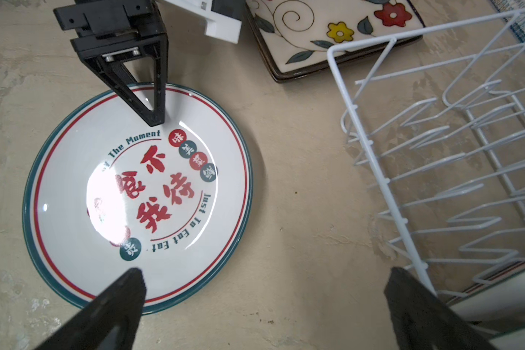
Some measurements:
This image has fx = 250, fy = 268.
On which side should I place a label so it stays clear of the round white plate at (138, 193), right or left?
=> Right.
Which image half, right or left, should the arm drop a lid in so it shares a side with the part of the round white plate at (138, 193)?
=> Left.
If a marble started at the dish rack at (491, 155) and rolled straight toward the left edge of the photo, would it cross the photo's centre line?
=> Yes.
